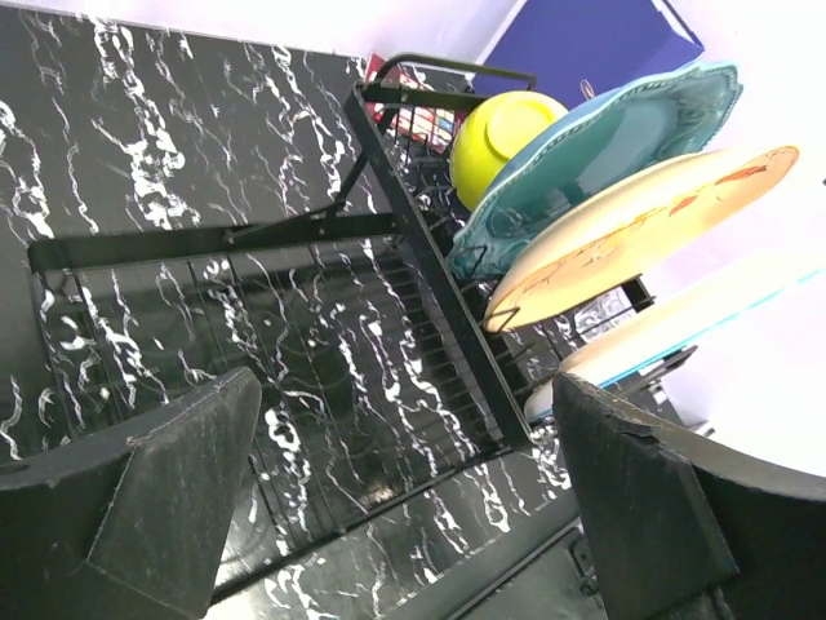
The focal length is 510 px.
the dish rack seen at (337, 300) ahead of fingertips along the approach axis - 11.5 inches
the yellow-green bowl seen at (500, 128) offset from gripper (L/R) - right: 2.5 inches
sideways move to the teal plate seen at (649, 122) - right: 5.8 inches
